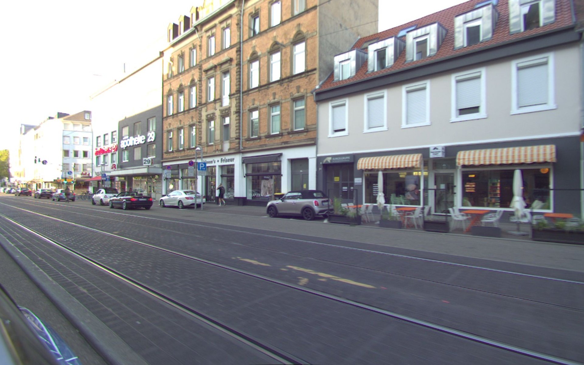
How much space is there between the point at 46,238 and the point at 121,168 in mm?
36534

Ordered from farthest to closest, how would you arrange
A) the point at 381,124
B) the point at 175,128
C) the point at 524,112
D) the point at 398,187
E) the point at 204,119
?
the point at 175,128 > the point at 204,119 > the point at 398,187 > the point at 381,124 > the point at 524,112

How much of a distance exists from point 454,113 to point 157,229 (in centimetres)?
1368

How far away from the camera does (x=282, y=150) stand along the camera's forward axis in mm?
21462

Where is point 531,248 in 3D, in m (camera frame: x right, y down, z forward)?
(6.17, 1.63, 7.67)

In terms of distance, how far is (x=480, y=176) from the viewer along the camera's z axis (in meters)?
16.5

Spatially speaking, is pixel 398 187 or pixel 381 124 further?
pixel 398 187

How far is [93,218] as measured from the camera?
14115mm

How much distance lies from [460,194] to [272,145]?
1249 cm

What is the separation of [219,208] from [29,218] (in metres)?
11.0

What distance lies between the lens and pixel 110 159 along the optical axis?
44.3m

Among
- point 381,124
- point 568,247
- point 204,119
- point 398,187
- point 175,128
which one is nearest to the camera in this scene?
point 568,247

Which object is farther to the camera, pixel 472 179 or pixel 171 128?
pixel 171 128

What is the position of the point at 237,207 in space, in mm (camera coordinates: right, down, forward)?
(-3848, 1955, 23211)

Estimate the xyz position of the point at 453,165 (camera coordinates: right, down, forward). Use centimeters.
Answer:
(880, -86, 1609)

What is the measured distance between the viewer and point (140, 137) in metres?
37.4

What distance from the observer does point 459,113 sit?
1420 centimetres

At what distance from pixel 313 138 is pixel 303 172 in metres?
2.37

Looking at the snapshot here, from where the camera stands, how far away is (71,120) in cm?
7048

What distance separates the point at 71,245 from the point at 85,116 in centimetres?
8018

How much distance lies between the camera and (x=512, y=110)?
501 inches

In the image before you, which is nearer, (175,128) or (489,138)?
(489,138)

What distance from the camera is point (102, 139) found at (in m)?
47.0
